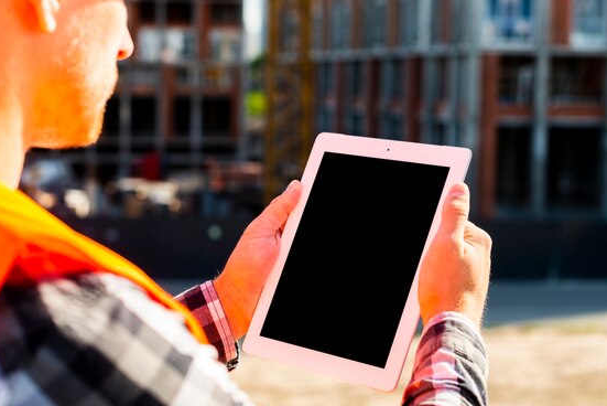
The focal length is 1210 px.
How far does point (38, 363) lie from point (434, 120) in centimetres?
4562

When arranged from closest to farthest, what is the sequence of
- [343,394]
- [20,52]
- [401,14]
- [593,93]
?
[20,52] < [343,394] < [593,93] < [401,14]

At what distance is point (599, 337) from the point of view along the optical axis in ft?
74.8

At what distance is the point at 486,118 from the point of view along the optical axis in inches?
1636

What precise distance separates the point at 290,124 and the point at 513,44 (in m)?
14.5

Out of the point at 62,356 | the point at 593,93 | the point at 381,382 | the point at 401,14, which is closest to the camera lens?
the point at 62,356

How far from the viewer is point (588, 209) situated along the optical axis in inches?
1703

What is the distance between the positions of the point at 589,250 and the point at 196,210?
19.7 metres

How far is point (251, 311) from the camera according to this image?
241 cm

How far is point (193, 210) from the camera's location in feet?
143

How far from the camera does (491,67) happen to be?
41.5 m

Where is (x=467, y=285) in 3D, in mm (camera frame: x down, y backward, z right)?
(127, -1886, 254)

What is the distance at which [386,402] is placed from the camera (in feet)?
58.7

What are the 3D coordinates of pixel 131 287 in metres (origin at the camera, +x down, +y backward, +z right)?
(0.09, -1.32, -0.19)

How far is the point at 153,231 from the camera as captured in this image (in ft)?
86.4

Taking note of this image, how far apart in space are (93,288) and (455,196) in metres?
0.92

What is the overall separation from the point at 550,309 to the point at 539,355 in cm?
436

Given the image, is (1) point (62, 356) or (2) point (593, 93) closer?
(1) point (62, 356)

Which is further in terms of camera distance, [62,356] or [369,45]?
[369,45]

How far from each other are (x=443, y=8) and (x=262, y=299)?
43.3 meters

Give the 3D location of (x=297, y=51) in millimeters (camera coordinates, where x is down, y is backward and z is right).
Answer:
(-6688, -53553, -243)

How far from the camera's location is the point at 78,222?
2617cm

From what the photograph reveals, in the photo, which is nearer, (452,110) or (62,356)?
(62,356)
